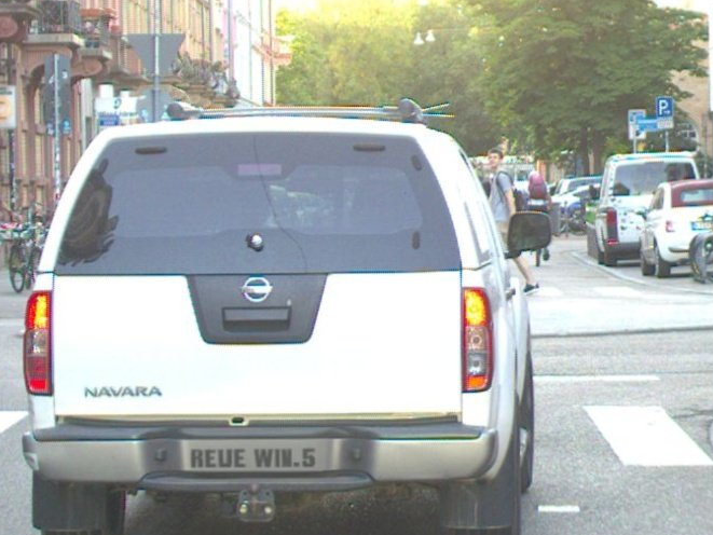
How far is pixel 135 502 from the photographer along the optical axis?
14.2 metres

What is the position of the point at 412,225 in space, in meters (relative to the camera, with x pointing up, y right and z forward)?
(0.16, 0.22, 14.74)

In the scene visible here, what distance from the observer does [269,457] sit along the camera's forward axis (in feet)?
43.6

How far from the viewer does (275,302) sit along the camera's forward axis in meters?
13.3

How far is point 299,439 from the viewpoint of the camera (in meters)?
13.3

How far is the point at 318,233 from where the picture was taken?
13262 millimetres

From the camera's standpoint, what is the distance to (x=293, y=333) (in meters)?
13.3

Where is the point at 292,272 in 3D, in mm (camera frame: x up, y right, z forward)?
(-16, -227, 13298)

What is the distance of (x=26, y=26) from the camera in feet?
208

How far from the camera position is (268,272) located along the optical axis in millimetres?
13343

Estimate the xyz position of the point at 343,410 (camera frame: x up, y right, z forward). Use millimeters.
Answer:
(-510, -48, 13313)

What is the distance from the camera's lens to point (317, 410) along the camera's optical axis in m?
13.3
